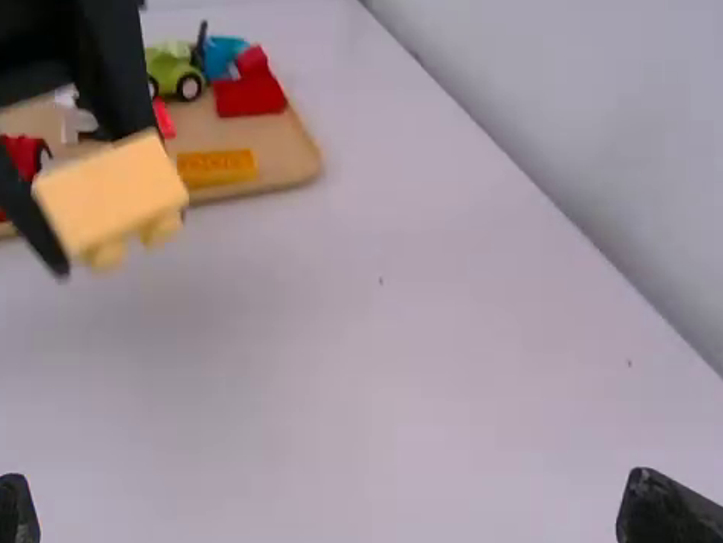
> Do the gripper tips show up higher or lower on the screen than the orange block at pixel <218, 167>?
Lower
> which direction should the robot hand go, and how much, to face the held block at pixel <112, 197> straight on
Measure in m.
0.05 m left / 0.03 m up
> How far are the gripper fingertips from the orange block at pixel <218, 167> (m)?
Approx. 0.41 m
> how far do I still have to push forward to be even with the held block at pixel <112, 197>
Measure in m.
Approx. 0.08 m
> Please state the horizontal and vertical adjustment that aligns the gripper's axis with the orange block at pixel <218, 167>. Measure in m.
0.09 m left / 0.05 m down
